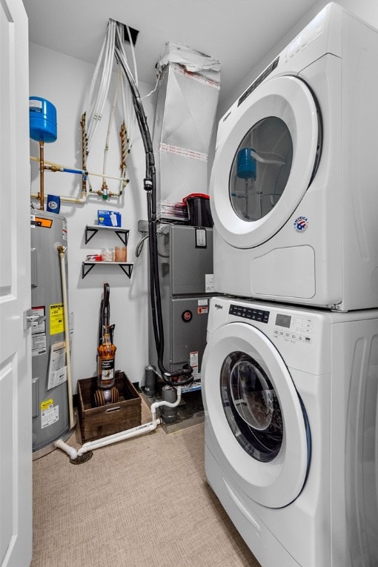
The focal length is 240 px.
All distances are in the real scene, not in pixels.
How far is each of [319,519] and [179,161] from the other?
2235 millimetres

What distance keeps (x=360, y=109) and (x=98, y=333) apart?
2.07 metres

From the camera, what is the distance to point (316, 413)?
2.08 feet

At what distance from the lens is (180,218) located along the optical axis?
2.06 metres

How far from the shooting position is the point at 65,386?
5.36 feet

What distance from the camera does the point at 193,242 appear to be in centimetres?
181

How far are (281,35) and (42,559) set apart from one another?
3.32m

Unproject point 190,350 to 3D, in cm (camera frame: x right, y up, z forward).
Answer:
(1, -51, 182)

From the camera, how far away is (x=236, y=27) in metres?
1.77

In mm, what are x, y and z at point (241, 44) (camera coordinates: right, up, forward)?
(418, 1891, 1905)

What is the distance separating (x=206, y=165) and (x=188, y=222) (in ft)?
2.00

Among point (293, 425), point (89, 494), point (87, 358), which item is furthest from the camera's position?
point (87, 358)

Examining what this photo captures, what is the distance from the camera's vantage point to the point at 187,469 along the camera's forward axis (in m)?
1.35

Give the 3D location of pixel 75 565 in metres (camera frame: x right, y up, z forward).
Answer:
(-0.42, -1.05, 0.91)

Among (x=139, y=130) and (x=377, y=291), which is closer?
(x=377, y=291)

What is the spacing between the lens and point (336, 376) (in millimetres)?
655

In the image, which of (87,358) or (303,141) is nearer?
(303,141)

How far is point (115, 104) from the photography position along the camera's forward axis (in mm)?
2028

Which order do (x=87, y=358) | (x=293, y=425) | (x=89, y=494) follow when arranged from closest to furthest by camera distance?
(x=293, y=425), (x=89, y=494), (x=87, y=358)

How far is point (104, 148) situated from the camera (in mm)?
2073

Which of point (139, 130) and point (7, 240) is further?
point (139, 130)

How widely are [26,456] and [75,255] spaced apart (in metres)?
1.44

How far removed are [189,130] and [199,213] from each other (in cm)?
79
